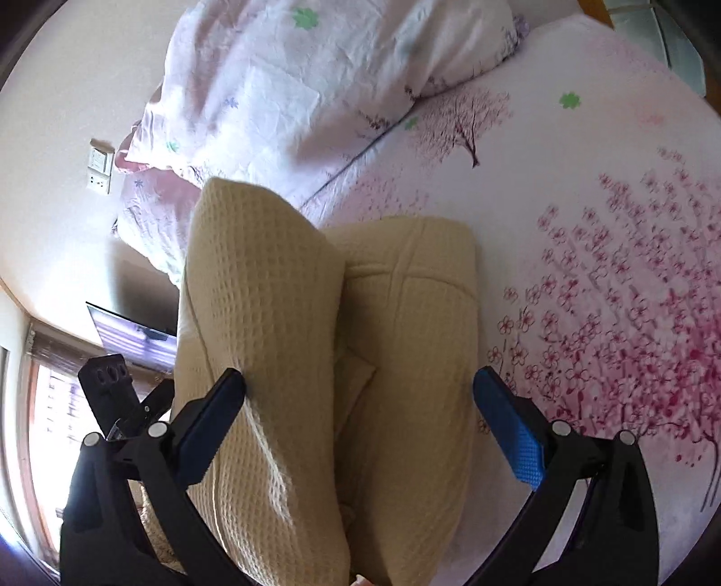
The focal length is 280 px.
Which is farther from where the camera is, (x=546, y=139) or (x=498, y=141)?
(x=498, y=141)

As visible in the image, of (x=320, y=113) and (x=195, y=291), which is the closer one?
(x=195, y=291)

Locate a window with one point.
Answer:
(54, 406)

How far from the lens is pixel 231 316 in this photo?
0.378 feet

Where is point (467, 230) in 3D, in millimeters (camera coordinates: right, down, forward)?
(72, -46, 174)

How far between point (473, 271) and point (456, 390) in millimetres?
75

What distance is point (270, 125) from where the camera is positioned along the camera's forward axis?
10.32 inches

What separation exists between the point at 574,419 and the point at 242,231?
18.9 cm

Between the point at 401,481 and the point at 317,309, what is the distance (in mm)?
92

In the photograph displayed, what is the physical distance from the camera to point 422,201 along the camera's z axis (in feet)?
0.762

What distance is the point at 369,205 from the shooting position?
0.288 meters

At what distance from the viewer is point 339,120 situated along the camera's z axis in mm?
262

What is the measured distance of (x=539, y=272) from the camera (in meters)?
0.142

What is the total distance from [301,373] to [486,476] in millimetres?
118

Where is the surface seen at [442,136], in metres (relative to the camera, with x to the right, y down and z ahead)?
(0.082, -0.162, 0.237)

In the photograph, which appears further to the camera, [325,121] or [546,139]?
[325,121]

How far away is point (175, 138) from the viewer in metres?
0.259

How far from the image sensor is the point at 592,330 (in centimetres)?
10.9
